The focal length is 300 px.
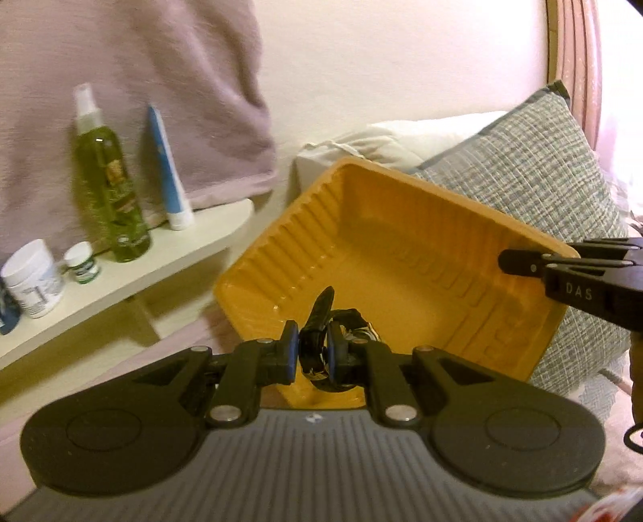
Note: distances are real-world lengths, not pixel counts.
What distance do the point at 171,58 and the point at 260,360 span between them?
0.988 feet

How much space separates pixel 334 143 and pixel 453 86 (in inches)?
20.22

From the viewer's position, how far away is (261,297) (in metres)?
0.320

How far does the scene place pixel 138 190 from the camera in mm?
277

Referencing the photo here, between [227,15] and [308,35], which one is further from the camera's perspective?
[308,35]

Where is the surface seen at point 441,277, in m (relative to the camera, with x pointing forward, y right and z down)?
(0.270, 0.123, 0.022)

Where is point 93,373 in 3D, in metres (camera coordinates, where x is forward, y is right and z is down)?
(0.264, -0.266, 0.143)

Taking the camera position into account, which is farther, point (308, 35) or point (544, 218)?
point (308, 35)

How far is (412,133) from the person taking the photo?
39.4 centimetres

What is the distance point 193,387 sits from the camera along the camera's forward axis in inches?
2.80

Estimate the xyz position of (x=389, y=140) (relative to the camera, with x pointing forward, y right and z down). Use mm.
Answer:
(378, 103, -157)

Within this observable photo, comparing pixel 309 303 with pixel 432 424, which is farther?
pixel 309 303

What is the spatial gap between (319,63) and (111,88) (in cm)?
31.3

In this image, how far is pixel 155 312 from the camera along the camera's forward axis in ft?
1.114

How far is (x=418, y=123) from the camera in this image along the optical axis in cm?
43.0

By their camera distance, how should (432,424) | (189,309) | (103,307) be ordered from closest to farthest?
(432,424) → (103,307) → (189,309)

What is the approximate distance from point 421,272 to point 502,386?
232mm

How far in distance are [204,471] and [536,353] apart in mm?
183

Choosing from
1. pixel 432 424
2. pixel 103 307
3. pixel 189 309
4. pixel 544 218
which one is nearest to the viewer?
pixel 432 424

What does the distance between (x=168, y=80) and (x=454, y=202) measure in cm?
29.9

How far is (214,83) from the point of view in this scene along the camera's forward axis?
0.273 m

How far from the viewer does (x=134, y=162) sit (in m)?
0.262

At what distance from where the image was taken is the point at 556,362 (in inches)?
9.41
